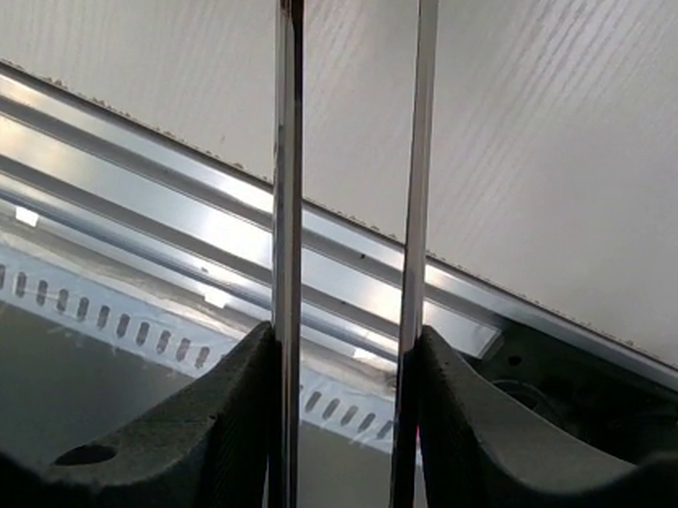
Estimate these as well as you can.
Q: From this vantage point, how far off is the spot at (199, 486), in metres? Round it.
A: The camera is 0.07 metres from the spot at (199, 486).
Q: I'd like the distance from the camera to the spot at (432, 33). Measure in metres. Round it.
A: Roughly 0.23 metres.
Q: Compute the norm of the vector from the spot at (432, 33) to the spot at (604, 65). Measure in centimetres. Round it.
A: 7 centimetres
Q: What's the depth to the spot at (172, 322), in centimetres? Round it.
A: About 33 centimetres.
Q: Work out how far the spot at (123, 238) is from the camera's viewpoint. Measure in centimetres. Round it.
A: That's 31 centimetres.
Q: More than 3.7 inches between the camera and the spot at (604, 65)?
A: yes
